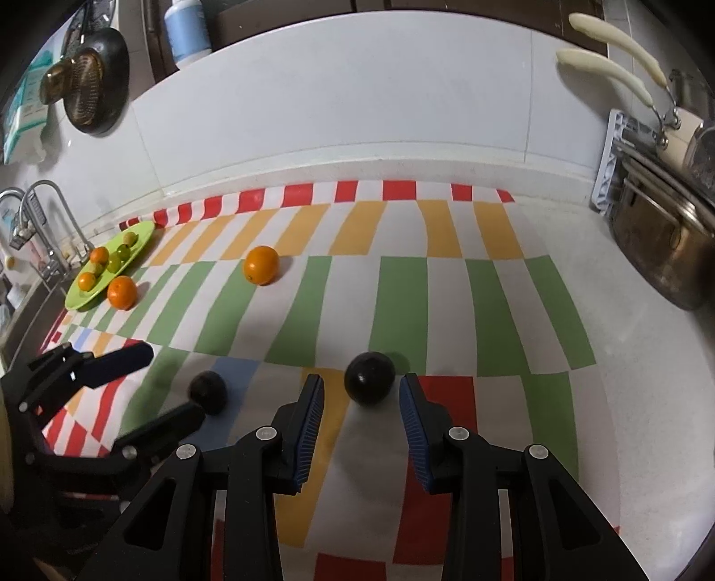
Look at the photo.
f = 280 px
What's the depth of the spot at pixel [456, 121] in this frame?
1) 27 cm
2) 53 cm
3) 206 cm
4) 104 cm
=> 1) 27 cm
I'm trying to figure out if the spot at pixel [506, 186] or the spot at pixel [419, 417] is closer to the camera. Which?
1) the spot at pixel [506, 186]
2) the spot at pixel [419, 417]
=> 2) the spot at pixel [419, 417]
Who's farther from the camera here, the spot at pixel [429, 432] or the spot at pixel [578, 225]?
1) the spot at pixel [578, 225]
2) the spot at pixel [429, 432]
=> 1) the spot at pixel [578, 225]
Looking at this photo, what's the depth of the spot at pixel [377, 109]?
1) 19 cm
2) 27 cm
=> 2) 27 cm
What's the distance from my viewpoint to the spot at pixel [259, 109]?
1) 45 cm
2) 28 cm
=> 2) 28 cm
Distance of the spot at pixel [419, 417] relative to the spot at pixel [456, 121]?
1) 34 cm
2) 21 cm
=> 1) 34 cm
